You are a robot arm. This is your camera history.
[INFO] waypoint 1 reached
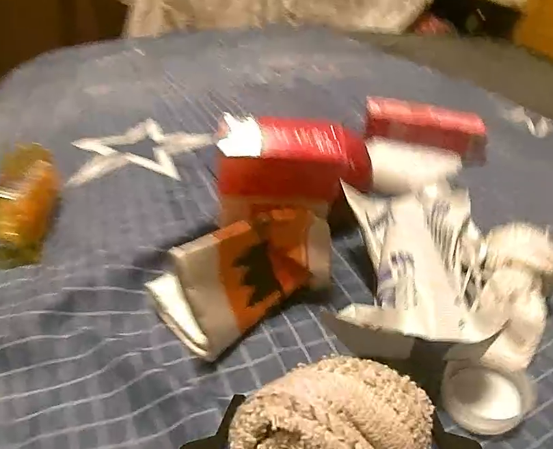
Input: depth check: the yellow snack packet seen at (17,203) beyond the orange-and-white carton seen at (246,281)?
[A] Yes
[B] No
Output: A
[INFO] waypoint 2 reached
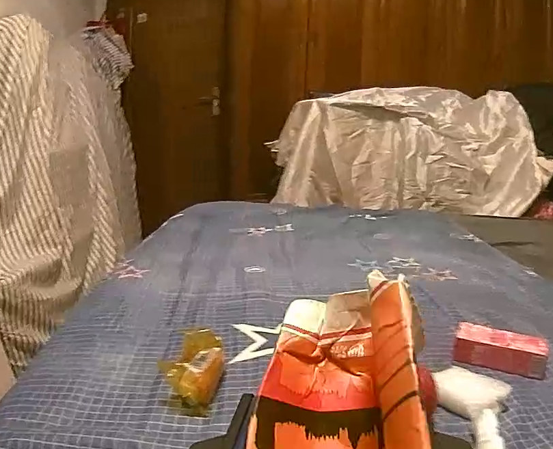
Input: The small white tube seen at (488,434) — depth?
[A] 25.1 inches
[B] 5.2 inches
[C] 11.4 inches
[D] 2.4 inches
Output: C
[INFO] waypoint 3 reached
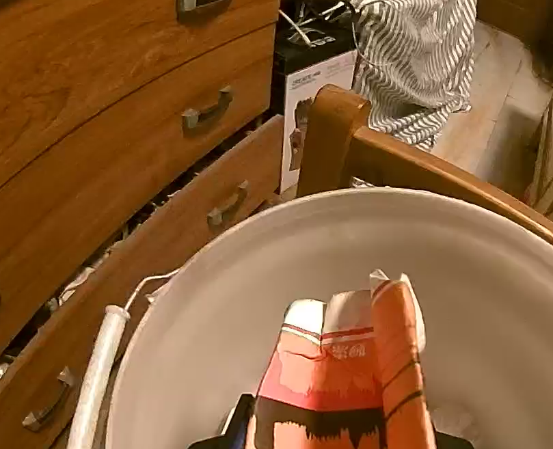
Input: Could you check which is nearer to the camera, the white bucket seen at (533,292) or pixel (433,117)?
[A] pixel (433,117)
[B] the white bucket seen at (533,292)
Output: B
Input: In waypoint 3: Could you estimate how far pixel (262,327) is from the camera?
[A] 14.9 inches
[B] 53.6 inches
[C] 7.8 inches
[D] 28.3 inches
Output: C
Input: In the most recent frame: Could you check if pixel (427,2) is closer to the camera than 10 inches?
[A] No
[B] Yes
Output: A
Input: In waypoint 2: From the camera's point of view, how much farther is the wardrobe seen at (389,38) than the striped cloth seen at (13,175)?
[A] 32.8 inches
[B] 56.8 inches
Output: A
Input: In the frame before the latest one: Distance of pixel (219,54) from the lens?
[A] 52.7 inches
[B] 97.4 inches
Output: B
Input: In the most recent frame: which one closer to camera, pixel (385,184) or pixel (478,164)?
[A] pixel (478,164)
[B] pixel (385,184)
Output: B
